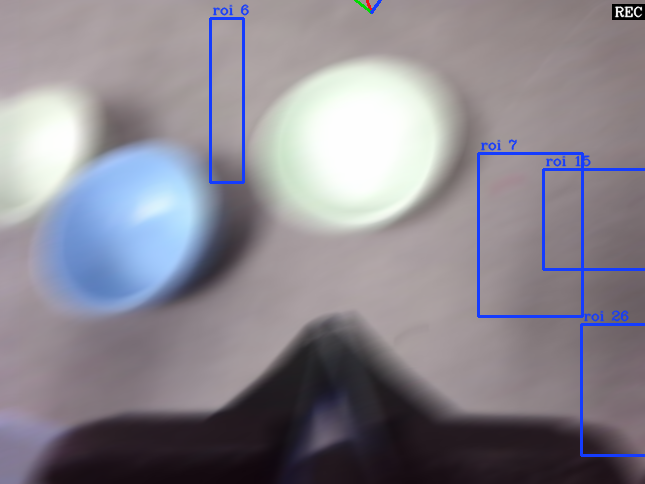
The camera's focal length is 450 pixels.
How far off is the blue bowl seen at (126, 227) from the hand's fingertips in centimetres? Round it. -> 33 cm
